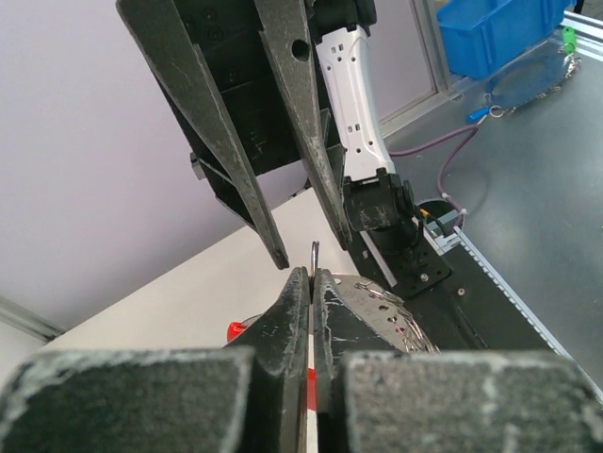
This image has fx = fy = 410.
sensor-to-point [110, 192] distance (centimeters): 79.2
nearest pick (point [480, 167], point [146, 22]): point [146, 22]
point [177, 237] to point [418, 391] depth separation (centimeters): 86.3
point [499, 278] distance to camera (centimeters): 51.3
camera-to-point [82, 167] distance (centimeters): 74.8
